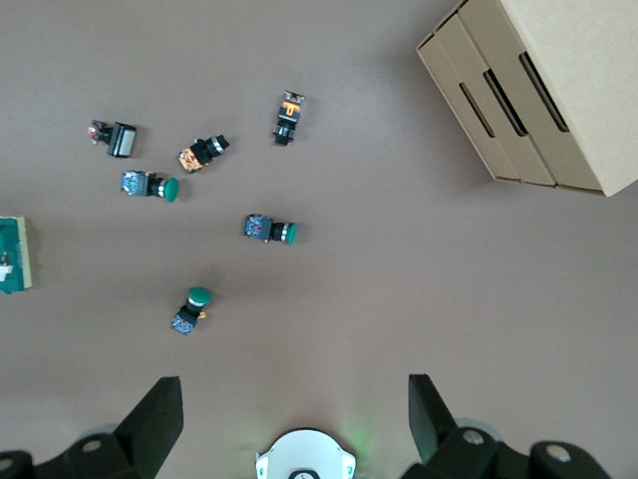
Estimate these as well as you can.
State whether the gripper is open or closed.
The gripper is open, with its two dark fingers spread wide apart.
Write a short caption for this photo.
Small electrical parts lie scattered on a plain grey surface in front of a robot gripper.
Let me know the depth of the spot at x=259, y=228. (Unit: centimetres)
About 60.8 cm
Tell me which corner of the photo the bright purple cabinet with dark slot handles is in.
Upper right, but it's beige, not purple.
